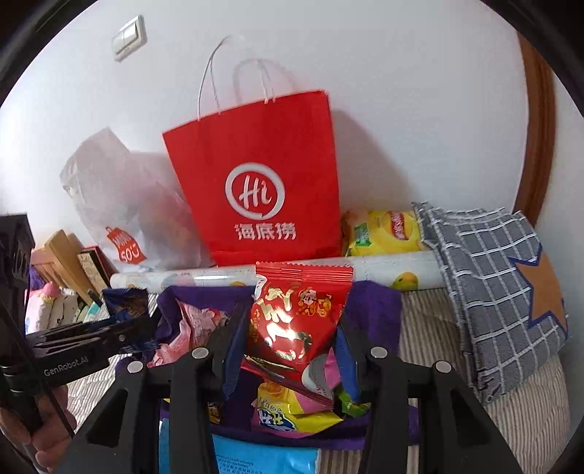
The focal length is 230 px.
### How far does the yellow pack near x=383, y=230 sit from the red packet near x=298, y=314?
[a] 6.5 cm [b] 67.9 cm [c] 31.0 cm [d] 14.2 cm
c

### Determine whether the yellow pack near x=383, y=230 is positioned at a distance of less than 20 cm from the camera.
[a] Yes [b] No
b

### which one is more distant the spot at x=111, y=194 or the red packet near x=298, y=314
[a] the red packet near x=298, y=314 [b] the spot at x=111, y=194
b

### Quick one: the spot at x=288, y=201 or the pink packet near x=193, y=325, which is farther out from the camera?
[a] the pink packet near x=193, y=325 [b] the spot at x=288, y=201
b

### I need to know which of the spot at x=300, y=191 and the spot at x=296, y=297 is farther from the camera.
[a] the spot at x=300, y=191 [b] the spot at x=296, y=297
a

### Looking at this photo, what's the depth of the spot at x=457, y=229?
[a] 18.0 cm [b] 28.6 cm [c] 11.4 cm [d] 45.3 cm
b

